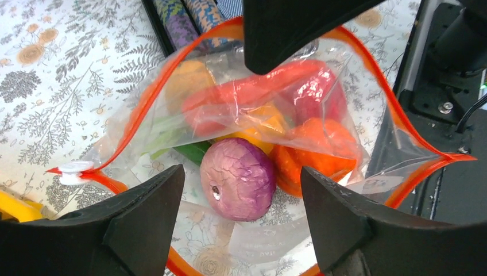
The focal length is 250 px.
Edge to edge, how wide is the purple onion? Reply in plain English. The purple onion is roughly 2.4 in across.
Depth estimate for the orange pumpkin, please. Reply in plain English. By my estimate, the orange pumpkin is 7.8 in from the camera.
